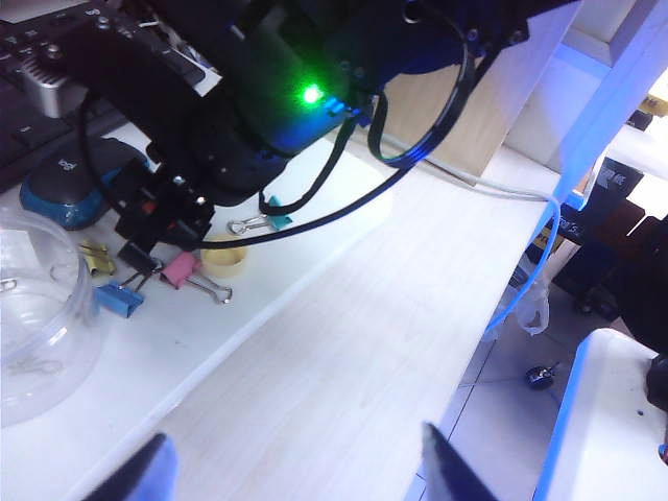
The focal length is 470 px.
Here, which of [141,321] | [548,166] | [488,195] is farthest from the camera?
[548,166]

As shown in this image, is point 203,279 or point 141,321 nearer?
point 141,321

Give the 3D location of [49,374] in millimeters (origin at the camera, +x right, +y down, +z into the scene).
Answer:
(-168, 70, 272)

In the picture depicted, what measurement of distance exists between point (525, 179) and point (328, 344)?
1.239 ft

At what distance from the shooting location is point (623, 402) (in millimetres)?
413

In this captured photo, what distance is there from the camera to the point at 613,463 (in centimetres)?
37.1

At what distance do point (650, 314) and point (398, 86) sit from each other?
1042 mm

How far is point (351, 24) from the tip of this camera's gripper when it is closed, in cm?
16.0

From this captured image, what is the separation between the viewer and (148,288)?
32.4cm

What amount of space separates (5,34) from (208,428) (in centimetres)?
38.3

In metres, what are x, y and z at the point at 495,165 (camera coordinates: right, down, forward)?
(0.200, -0.114, 0.624)

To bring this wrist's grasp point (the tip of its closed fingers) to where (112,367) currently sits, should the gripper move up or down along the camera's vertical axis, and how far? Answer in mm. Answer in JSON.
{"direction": "down", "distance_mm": 31}

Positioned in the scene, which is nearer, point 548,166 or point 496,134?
point 496,134

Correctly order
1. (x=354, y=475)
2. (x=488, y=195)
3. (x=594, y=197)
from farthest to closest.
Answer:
1. (x=594, y=197)
2. (x=488, y=195)
3. (x=354, y=475)

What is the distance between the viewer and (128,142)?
408 mm

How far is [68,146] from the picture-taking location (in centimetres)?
34.2

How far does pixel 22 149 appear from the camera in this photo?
34.9cm

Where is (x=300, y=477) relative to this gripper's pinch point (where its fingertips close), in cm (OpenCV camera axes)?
(-2.0, 11.6, 22.9)

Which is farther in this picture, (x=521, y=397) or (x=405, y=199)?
(x=521, y=397)

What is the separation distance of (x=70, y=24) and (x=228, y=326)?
0.343m

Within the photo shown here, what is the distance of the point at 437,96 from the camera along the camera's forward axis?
0.541 m

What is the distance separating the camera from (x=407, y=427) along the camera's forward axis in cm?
36.6

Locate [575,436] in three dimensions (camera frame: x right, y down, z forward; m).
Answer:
(0.187, 0.149, 0.384)

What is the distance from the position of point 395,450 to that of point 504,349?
114.6cm

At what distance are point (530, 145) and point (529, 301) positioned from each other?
80.1 cm

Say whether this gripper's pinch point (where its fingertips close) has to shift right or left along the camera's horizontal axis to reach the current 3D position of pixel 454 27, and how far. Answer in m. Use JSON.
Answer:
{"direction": "right", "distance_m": 0.052}

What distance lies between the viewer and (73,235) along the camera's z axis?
1.106 ft
